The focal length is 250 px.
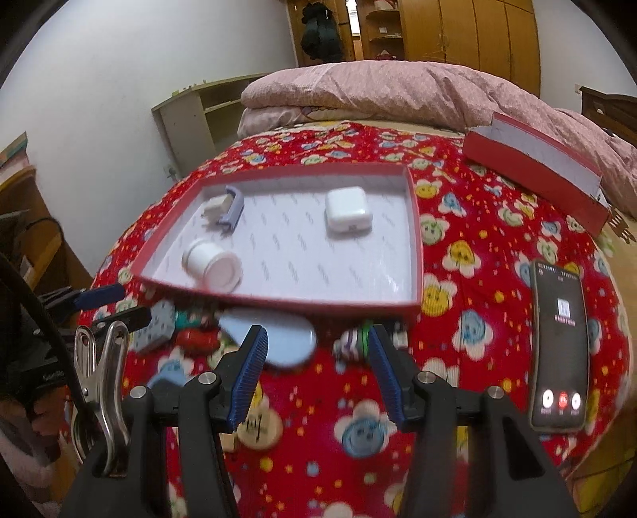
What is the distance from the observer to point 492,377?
0.404 ft

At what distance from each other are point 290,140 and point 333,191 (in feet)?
1.112

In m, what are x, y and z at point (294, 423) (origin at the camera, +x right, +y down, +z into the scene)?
(-0.016, 0.101, 0.136)

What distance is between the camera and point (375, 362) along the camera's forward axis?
3.86 inches

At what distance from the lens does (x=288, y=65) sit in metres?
2.287

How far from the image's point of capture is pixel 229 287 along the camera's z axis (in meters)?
0.203

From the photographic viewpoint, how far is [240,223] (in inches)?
10.58

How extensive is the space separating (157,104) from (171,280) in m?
1.546

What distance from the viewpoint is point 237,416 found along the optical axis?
0.067 metres

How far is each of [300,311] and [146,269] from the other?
0.197 metres

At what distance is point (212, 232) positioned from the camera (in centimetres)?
26.9

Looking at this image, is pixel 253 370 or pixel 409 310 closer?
pixel 253 370

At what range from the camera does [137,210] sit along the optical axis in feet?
3.759

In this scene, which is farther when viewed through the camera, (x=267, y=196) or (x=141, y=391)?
(x=267, y=196)

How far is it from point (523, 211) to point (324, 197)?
0.824ft

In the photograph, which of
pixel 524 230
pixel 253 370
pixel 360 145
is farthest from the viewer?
pixel 360 145

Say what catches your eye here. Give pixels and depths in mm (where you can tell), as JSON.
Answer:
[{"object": "blue disc", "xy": [275, 339], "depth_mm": 164}, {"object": "red tray", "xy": [414, 239]}]

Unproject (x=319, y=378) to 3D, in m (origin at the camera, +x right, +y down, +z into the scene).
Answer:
(0.000, 0.075, 0.154)
